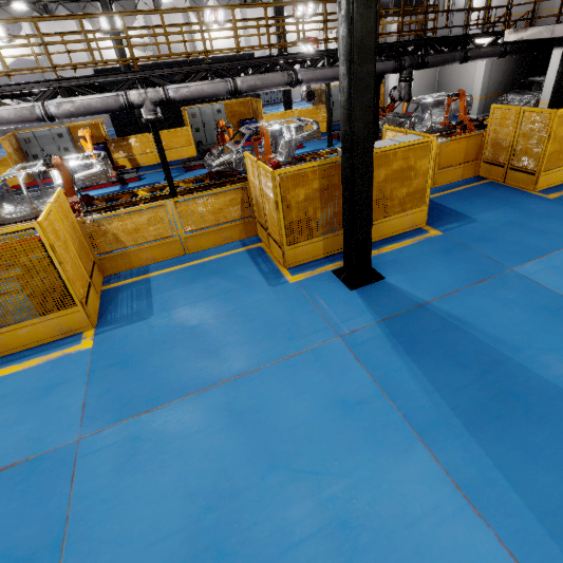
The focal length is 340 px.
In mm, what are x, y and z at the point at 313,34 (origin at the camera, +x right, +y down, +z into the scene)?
(3119, -24072, 31186)

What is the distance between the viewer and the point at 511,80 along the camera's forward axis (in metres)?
18.3

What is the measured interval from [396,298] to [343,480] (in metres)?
3.45

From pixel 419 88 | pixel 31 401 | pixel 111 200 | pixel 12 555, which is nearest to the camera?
pixel 12 555

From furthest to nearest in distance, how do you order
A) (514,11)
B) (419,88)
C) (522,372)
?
1. (514,11)
2. (419,88)
3. (522,372)

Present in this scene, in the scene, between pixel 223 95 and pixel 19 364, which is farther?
pixel 223 95

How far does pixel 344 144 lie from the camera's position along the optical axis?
18.3 ft

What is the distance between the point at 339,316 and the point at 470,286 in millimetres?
2655

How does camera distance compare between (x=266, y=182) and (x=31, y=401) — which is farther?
(x=266, y=182)

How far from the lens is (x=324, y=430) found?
445 centimetres

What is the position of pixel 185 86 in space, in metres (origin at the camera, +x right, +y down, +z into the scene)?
(-2.74, -5.63, 9.46)

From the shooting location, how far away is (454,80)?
758 inches

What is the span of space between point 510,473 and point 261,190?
6.40 m

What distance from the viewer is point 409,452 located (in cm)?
408

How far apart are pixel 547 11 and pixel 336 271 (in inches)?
1068

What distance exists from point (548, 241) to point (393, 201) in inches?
140

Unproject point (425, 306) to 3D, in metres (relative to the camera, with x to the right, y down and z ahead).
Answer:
(2.63, 0.44, 6.09)

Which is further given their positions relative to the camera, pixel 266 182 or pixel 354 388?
pixel 266 182

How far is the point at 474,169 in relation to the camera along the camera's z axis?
10962 mm

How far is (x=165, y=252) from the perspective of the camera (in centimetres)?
863

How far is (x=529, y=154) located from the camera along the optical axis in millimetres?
9340

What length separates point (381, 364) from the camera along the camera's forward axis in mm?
5169

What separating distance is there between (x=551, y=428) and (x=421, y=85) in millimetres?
22266
